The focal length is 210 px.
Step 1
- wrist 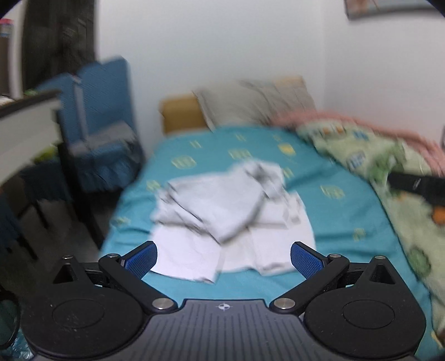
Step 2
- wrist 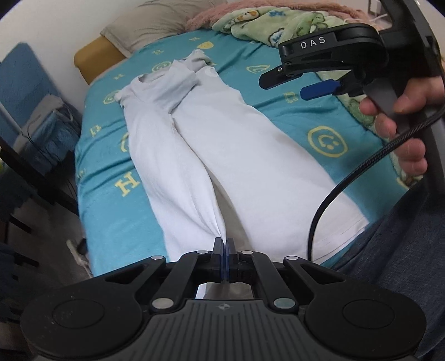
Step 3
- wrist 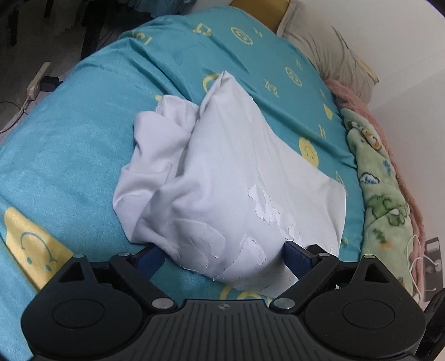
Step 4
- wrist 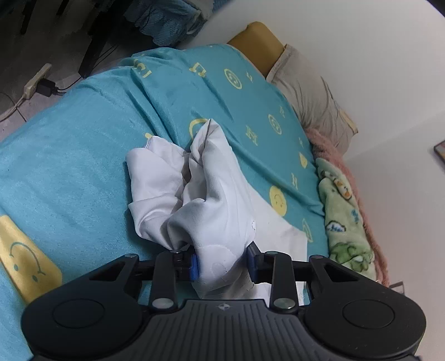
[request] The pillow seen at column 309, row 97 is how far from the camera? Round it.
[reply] About 90 centimetres from the camera.
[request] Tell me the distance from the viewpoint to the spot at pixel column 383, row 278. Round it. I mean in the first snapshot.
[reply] 7 centimetres from the camera.
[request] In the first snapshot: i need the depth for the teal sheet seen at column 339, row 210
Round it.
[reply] 46 centimetres from the camera.
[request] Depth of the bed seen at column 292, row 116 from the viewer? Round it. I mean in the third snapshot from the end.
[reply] That's 37 centimetres.
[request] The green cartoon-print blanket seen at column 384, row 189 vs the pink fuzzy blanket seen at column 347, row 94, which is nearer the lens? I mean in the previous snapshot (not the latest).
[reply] That would be the green cartoon-print blanket.
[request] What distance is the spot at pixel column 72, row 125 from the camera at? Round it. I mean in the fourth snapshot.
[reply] About 17 centimetres from the camera.
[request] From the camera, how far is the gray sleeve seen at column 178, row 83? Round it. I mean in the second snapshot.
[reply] About 43 centimetres from the camera.
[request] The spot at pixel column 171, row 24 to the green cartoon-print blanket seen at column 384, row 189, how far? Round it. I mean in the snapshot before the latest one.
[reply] Just about 74 centimetres.
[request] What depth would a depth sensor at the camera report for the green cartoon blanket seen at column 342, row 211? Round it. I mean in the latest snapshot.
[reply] 68 centimetres or so.
